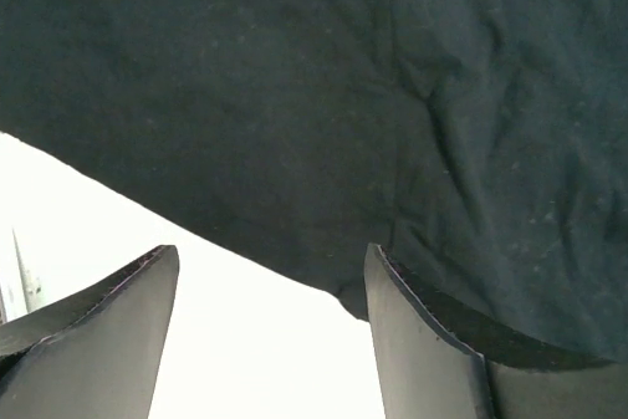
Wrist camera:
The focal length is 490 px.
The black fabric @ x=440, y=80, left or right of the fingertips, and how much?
right by 7.6 centimetres
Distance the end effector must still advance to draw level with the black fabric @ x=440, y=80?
about 10.7 centimetres
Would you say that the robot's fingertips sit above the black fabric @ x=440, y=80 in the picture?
no
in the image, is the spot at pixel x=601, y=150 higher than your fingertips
yes
